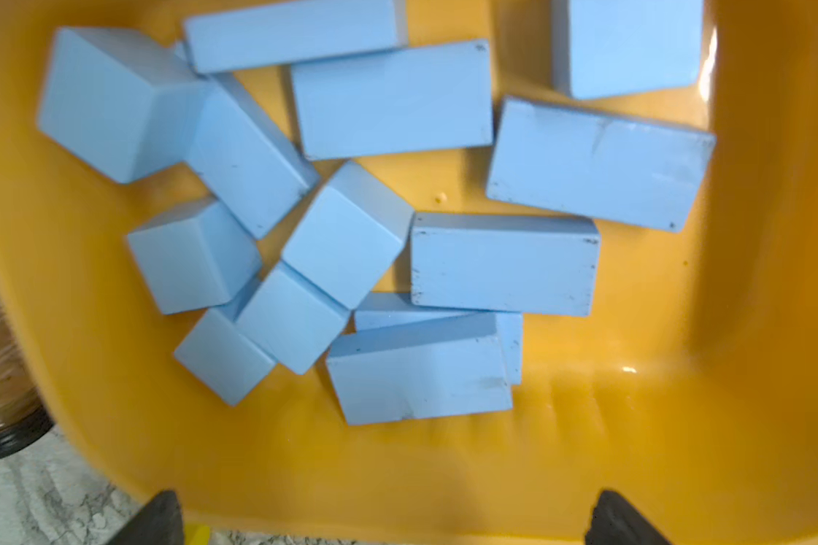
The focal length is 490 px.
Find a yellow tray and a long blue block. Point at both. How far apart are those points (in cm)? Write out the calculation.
Yellow tray: pixel (777, 382), depth ≈ 15.6 cm
Long blue block: pixel (485, 260), depth ≈ 16.1 cm
Gap across the image ≈ 9.8 cm
Depth gap = 16.1 - 15.6 = 0.5 cm
Distance = √(gap across the image² + depth gap²) = √(9.8² + 0.5²) = 9.8 cm
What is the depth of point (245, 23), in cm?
13.3
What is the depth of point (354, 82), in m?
0.145
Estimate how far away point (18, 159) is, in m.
0.133
